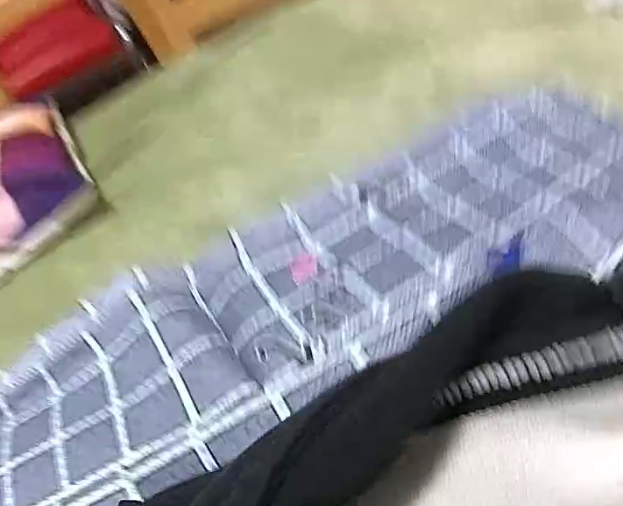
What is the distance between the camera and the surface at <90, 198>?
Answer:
Approximately 486 mm.
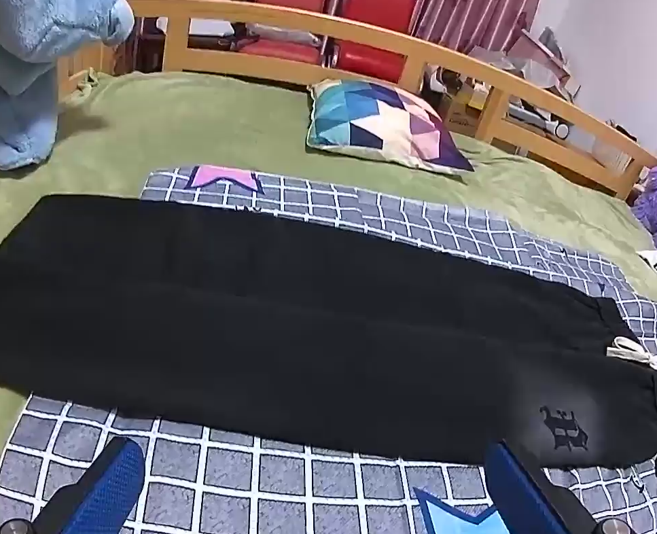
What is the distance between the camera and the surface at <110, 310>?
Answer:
Approximately 357 mm.
